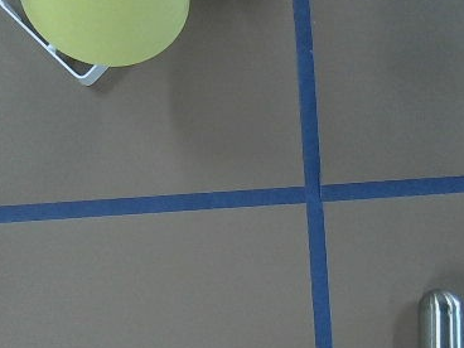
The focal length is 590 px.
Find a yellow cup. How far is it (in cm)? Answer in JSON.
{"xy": [111, 8], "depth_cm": 22.3}
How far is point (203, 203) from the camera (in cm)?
34.4
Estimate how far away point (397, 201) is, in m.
0.344
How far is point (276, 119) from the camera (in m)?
0.344
